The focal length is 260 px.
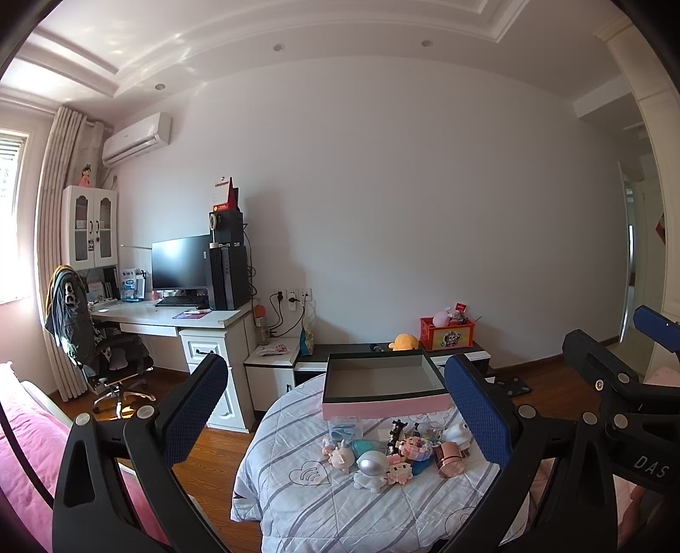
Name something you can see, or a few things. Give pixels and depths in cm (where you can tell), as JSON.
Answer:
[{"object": "round tabletop", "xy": [298, 502], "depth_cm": 28.3}, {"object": "rose-gold cylinder", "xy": [449, 456], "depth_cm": 31.6}, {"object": "office chair", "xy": [85, 336]}, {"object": "open pink box", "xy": [385, 409], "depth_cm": 49.9}, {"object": "black figurine", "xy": [396, 430], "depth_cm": 42.0}, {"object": "white whale-like toy", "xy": [457, 432], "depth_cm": 36.1}]

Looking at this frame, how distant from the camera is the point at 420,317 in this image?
1707 mm

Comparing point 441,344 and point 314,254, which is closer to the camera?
point 441,344

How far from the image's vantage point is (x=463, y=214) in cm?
161.5

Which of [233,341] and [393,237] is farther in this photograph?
[393,237]

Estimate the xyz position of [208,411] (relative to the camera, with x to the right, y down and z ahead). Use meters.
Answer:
(-0.050, 0.053, 0.086)

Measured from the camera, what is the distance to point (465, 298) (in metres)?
1.68

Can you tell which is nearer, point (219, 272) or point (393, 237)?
point (219, 272)

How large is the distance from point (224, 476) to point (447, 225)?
2002 millimetres

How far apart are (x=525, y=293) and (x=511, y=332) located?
32.0 cm

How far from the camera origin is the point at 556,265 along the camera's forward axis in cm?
158.9

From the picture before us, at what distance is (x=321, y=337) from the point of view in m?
1.76

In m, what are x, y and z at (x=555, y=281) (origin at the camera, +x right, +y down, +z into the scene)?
(1.842, 0.013, 1.604)

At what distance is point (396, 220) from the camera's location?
1649 mm

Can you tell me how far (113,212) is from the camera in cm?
172.5

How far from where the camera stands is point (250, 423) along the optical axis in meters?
1.38

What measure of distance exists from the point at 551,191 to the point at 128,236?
3667 mm

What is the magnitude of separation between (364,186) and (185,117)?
1.65m
